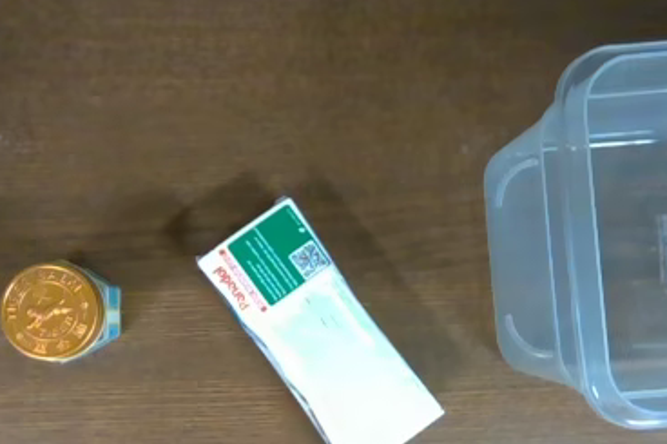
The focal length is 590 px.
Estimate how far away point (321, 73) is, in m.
0.296
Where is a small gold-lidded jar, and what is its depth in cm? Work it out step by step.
Position in the image: (53, 312)
Endpoints: (60, 261), (60, 361)
Size in pixels = 361 - 261 = 100 px
Actual size: about 4.0 cm
Distance from the camera = focal length * actual size / size in pixels = 590 * 4.0 / 100 = 23.6 cm
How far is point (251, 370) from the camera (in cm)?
29.1
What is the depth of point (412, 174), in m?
0.299
